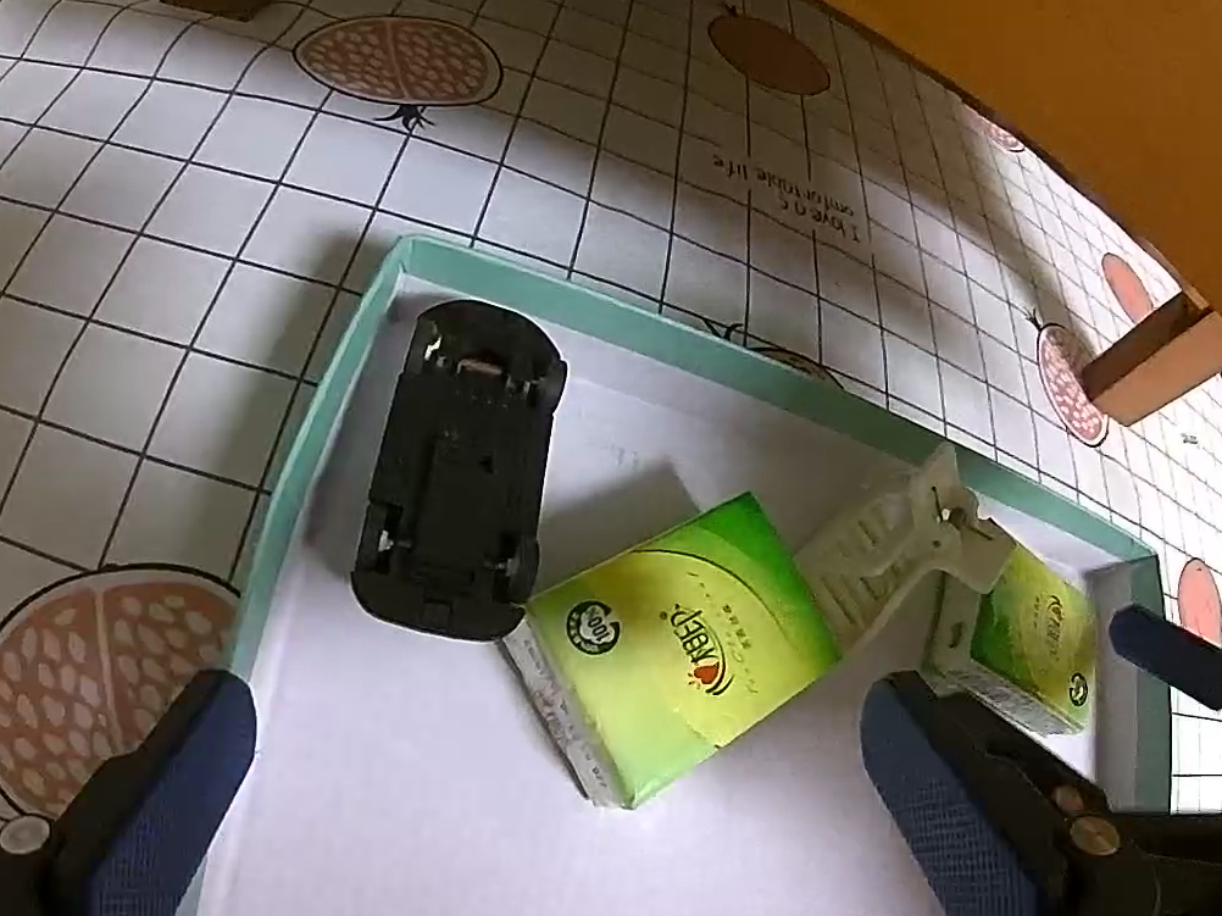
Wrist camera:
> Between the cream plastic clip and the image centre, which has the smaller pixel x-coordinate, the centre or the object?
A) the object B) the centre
B)
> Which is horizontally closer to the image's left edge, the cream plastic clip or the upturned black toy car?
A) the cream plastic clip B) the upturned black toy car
B)
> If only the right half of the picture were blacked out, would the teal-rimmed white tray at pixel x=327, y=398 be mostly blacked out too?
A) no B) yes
A)
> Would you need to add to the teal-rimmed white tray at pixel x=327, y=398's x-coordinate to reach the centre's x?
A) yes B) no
A)
